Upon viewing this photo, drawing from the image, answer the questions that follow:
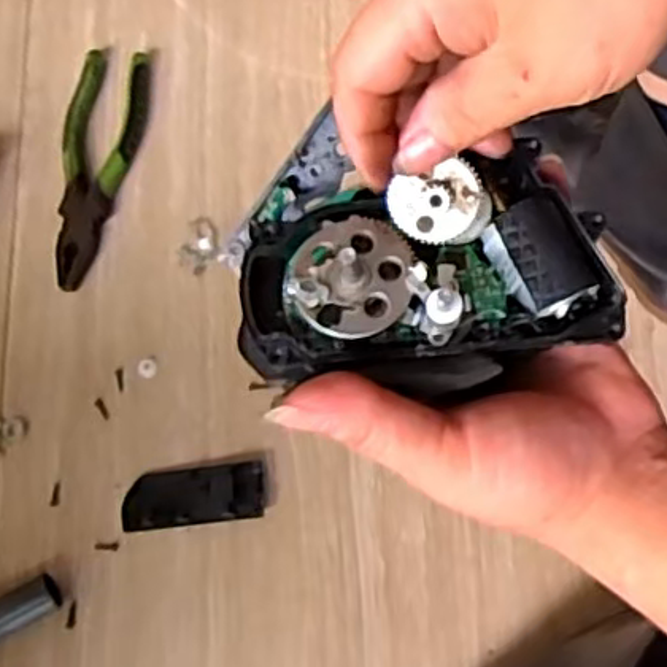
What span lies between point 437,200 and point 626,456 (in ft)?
0.346

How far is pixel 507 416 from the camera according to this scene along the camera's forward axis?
0.294 meters

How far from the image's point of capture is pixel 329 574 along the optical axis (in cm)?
65.9

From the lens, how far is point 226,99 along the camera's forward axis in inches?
29.98

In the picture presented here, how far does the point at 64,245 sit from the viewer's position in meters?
0.728

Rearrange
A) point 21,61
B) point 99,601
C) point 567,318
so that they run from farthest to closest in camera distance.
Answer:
1. point 21,61
2. point 99,601
3. point 567,318

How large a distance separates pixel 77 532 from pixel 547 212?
0.485 metres

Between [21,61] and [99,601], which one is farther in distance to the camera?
[21,61]

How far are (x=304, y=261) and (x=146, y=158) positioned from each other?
1.569 ft

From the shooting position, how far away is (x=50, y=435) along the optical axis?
71.3 cm

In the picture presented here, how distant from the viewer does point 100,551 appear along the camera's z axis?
2.245ft

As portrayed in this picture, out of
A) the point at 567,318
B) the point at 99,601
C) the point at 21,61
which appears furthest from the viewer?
the point at 21,61

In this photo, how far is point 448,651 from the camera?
24.85 inches

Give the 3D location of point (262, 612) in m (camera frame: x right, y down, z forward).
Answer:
(-0.043, 0.188, 0.659)

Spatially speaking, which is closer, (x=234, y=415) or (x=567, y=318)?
(x=567, y=318)

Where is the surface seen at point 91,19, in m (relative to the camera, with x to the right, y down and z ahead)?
(-0.197, -0.263, 0.800)

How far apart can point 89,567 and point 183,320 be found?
182mm

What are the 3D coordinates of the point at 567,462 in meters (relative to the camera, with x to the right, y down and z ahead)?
(0.075, 0.041, 0.287)

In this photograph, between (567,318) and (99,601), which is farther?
(99,601)

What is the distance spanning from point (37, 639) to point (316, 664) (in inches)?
7.40

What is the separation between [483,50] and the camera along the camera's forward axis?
266 millimetres

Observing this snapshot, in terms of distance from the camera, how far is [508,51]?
0.260 meters

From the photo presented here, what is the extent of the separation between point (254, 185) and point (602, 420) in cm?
50.0
